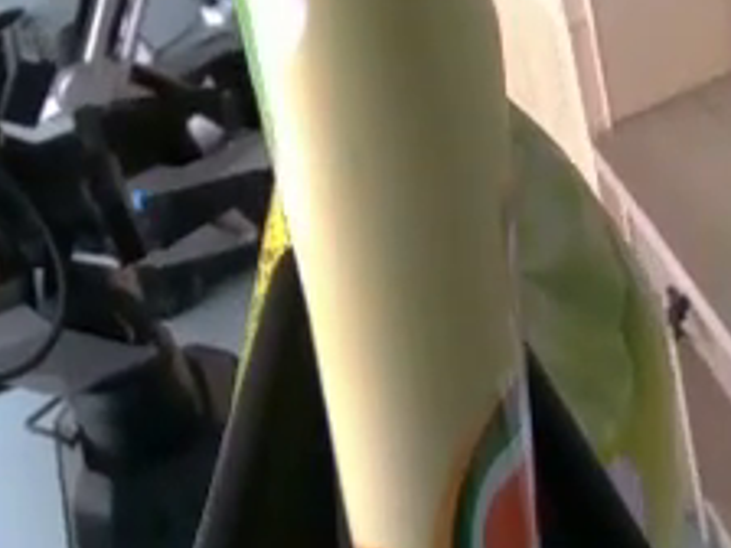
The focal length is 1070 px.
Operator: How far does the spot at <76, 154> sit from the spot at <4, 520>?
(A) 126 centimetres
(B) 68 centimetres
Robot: A
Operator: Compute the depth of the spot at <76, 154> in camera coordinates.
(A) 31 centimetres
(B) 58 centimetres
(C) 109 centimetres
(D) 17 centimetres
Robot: B
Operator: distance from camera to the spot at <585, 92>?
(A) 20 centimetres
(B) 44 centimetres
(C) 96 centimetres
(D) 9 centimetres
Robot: C
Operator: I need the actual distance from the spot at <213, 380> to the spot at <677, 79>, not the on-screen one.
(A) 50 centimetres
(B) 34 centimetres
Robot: A
